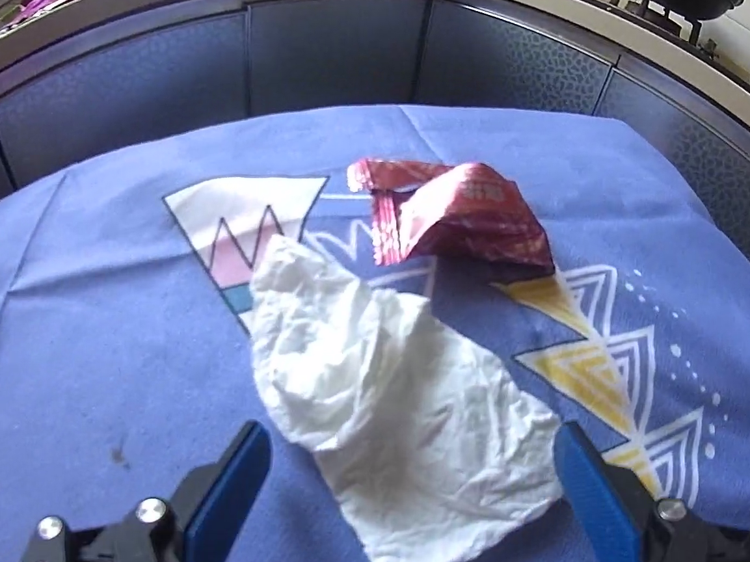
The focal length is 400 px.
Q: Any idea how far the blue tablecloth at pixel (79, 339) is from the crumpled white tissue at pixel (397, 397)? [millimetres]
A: about 143mm
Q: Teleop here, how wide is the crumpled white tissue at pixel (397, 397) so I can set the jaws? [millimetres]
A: about 65mm
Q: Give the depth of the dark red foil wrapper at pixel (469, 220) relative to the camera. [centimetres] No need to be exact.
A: about 15cm
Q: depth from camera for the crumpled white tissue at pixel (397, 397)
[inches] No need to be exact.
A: about 5in
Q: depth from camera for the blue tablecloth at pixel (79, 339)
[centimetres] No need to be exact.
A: about 13cm
